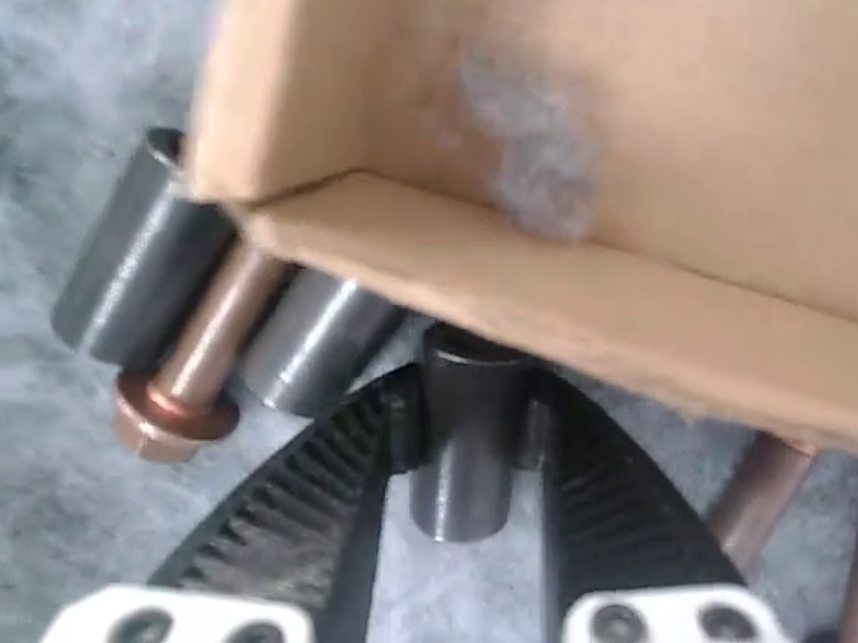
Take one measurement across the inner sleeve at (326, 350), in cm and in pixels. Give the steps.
Actual size ≈ 1.8 cm
Opposite edges: (274, 311), (359, 375)
Apparent size = √((359 - 274)² + (375 - 311)²) = 106 px
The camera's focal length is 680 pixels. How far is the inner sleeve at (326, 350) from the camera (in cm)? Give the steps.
Depth = focal length · actual size / apparent size = 680 · 1.8 / 106 = 11.5 cm
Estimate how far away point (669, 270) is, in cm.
11.1
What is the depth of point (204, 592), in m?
0.077
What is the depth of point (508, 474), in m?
0.120
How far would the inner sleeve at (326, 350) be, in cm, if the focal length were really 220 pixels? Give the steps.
Depth = focal length · actual size / apparent size = 220 · 1.8 / 106 = 3.7 cm
